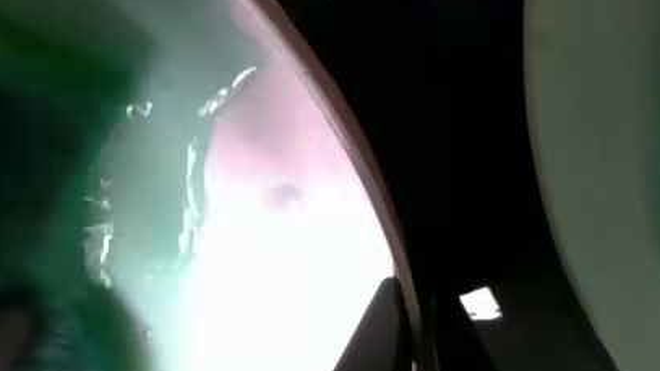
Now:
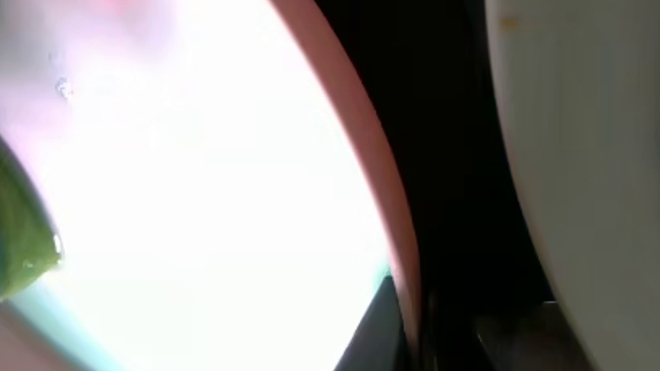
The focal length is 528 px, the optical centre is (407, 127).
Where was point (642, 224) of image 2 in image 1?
[627, 180]
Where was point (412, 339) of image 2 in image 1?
on the gripper
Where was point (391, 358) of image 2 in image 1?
on the gripper
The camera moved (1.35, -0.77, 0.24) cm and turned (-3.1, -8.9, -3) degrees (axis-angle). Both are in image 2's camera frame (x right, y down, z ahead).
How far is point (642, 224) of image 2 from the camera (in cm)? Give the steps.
Same point in image 1: (627, 180)
Lens distortion: small
Corrected for the turn = (627, 180) rotated by (3.1, 8.9, 3) degrees = (727, 169)
Parallax in x = 727 - 642 = 85 px
Pixels from centre = 727 - 407 = 320 px
Depth = (focal length · move right - pixels from centre · move ahead) / parallax = (528 · 1.35 - 320 · 0.24) / 85 = (712.8 - 76.8) / 85 = 636 / 85 = 7.5 cm
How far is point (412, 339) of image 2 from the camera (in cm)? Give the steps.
Same point in image 1: it moves with the camera, so can't triangulate
Depth by eye ≈ 8.2 cm
